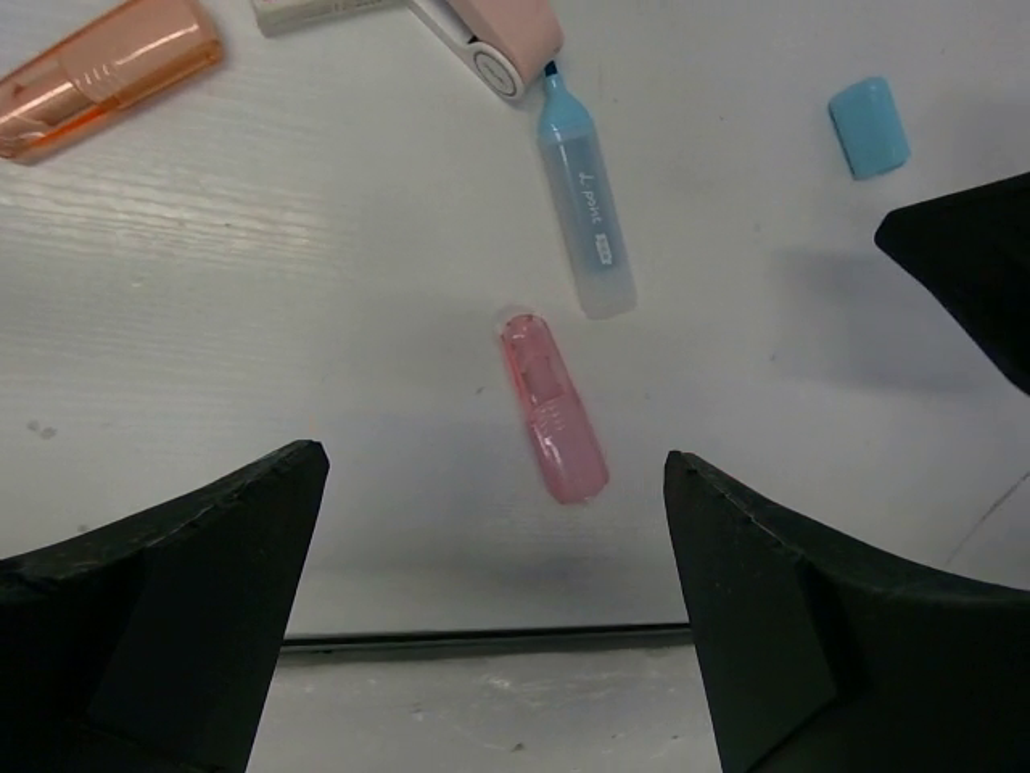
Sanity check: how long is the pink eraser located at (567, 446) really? Approx. 8.6 cm
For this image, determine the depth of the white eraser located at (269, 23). Approx. 22.0 cm
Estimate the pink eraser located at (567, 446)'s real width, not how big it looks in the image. Approx. 2.4 cm
